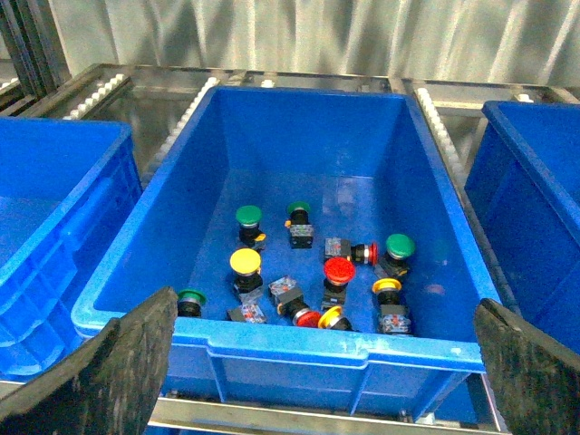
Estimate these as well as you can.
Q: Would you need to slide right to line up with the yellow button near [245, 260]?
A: no
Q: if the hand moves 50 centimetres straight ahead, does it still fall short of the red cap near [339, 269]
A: no
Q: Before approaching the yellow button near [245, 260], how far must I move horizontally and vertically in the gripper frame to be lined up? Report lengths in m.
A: left 0.066 metres and down 0.207 metres
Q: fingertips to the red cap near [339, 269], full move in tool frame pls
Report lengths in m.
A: right 0.055 metres, down 0.214 metres and forward 0.293 metres
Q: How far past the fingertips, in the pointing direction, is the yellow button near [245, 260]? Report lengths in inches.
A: about 11.9 inches
